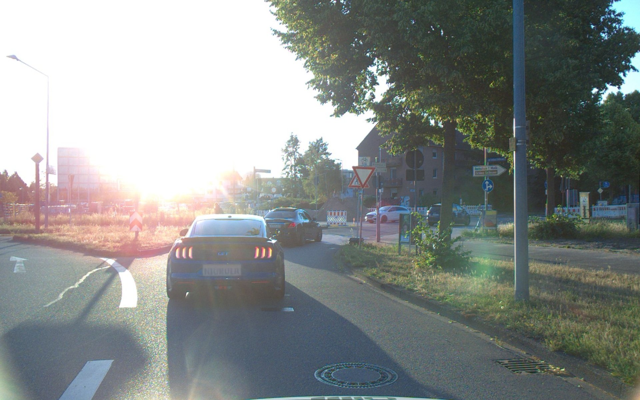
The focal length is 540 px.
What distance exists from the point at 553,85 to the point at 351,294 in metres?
5.23

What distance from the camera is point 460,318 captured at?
7.36 metres

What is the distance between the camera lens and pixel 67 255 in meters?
17.1

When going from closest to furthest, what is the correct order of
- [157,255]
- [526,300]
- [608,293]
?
[526,300]
[608,293]
[157,255]

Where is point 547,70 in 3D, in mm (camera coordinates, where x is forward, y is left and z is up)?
(10309, -4256, 2299)

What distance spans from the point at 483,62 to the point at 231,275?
6.27m

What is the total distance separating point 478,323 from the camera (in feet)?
22.4

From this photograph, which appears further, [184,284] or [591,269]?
[591,269]

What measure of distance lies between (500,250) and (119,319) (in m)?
13.2

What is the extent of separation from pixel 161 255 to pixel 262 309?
10.1 metres

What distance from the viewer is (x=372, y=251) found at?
17.4 m

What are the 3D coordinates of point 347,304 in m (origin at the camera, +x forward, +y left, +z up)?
(8.74, -0.37, -1.67)

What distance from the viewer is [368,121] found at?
16.8 meters

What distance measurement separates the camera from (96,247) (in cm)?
1855

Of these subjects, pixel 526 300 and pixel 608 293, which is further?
pixel 608 293

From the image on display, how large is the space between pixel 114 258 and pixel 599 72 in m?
13.7

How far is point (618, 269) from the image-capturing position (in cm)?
1191

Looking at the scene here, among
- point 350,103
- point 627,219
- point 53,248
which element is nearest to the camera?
point 350,103

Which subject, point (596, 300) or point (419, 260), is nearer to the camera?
point (596, 300)

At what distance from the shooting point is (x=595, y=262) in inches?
530

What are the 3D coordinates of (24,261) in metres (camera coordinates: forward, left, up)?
(15.21, 8.51, -1.73)

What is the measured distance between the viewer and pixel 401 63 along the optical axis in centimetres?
1036

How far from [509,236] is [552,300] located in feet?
54.4
